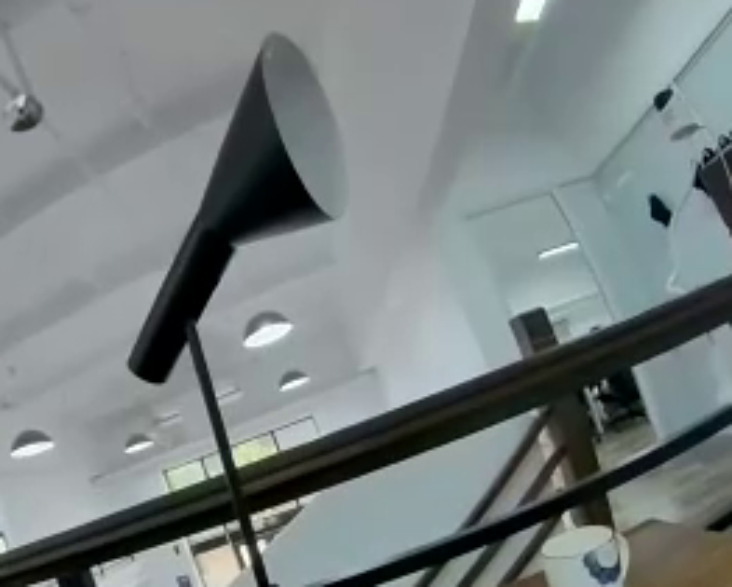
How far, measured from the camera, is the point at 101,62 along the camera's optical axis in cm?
240.8

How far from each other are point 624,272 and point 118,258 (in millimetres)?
4710

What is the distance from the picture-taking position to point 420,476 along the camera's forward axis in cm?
204.8

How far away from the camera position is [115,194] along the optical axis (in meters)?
3.384

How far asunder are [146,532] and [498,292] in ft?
10.501

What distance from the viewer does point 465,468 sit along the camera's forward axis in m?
2.067

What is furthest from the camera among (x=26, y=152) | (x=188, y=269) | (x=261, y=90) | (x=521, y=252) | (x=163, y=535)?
(x=521, y=252)

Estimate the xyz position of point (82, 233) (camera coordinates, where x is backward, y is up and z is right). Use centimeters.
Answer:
(-347.5, 71.4, -252.7)

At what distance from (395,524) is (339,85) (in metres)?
2.962

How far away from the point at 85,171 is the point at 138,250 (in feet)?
4.357

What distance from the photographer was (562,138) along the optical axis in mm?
3776

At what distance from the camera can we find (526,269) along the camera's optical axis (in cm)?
389.1

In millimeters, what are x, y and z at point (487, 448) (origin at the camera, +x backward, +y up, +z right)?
(-2120, -757, 655)

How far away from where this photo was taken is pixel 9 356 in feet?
12.639

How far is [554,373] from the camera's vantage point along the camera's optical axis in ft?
2.272

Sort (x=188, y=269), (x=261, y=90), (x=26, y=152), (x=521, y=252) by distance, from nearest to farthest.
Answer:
1. (x=261, y=90)
2. (x=188, y=269)
3. (x=26, y=152)
4. (x=521, y=252)

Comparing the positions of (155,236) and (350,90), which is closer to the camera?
(350,90)

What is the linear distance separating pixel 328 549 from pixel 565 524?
1.275 m

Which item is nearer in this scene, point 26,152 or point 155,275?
point 26,152

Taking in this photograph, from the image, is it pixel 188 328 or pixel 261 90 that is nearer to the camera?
pixel 261 90

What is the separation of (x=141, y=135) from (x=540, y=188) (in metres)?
3.255

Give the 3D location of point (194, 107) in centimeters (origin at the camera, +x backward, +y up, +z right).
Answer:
(-317.3, 149.8, -122.3)

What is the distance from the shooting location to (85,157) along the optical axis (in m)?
2.900
